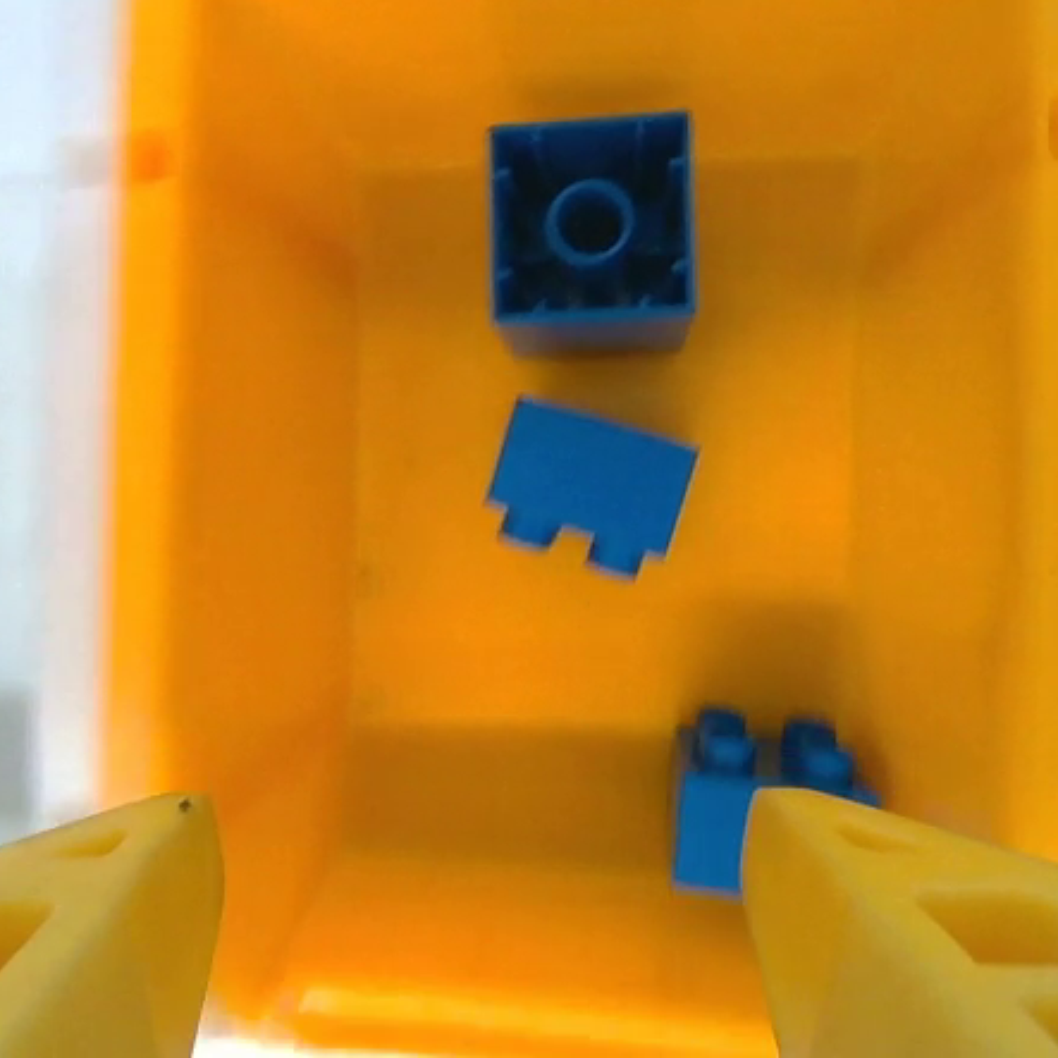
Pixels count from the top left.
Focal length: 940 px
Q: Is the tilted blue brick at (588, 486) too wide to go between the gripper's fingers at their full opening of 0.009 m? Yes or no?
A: yes
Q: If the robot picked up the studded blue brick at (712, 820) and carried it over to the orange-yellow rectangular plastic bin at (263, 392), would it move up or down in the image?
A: up
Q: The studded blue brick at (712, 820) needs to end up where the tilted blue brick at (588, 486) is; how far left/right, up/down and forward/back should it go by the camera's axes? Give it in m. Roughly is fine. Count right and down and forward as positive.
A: (-0.02, -0.06, 0.00)
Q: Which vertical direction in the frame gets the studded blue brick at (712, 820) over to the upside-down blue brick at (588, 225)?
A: up
